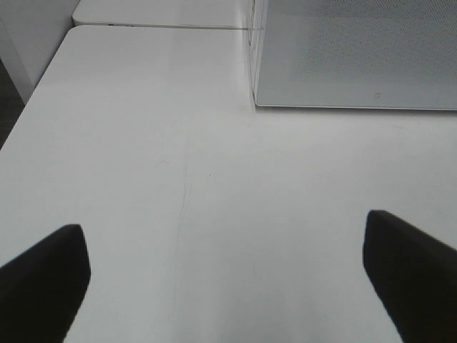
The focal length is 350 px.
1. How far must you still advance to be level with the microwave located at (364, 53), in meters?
0.375 m ahead.
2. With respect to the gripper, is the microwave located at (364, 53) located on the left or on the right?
Right for the microwave located at (364, 53).
